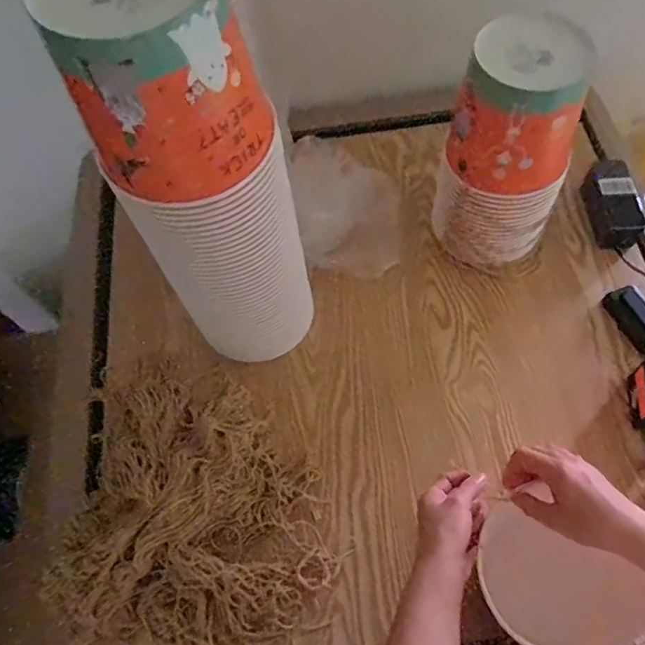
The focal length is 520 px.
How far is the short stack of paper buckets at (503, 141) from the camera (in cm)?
64.7
